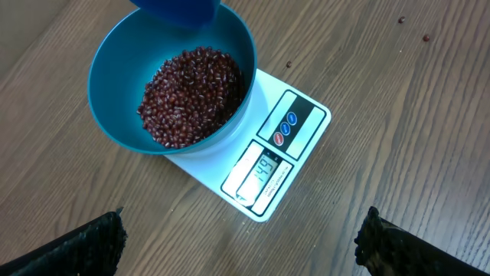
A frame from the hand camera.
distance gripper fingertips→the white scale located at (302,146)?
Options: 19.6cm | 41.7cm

19.6cm

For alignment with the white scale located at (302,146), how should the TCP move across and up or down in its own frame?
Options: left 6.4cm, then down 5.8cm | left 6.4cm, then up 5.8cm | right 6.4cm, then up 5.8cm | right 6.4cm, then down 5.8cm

right 6.4cm, then down 5.8cm

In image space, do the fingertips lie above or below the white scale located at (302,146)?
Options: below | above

below

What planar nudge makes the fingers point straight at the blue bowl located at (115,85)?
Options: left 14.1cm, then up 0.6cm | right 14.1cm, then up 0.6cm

left 14.1cm, then up 0.6cm

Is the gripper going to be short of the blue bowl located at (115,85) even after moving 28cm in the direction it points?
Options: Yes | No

No

